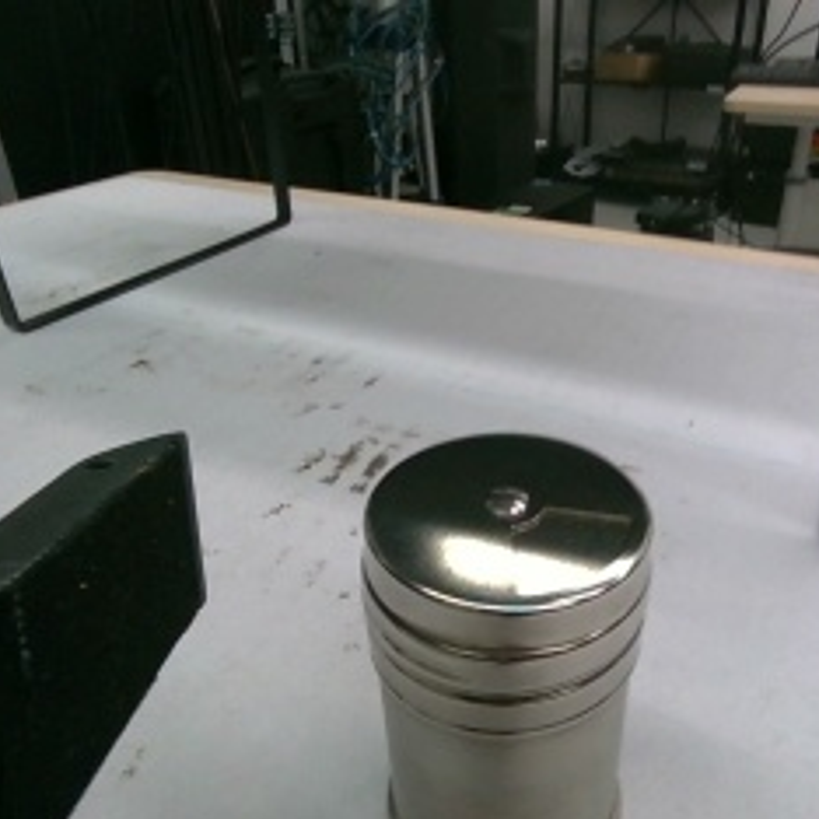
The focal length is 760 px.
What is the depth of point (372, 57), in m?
2.246
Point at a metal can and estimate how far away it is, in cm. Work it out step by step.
Position in the image: (509, 519)
Endpoints: (372, 637), (638, 637)
Span in pixels = 638 - 372 = 266 px
Actual span ~ 3.6 cm
Distance from the camera = focal length * actual span / span in pixels = 760 * 3.6 / 266 = 10.3 cm
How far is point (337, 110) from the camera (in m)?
2.065
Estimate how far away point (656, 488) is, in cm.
24.4
